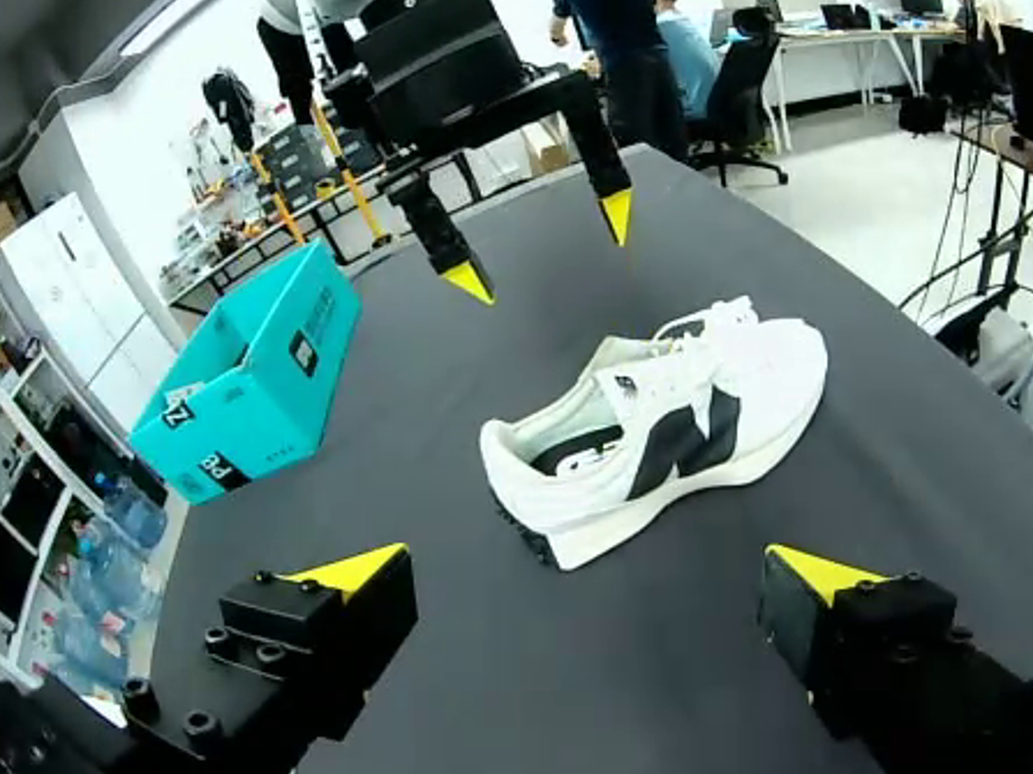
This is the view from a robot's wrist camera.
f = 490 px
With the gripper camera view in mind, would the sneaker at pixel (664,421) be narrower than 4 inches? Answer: no
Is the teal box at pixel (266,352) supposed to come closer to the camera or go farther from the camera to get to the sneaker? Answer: closer
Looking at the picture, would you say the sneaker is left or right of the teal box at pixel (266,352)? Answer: right
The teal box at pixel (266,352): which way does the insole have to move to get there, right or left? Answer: left
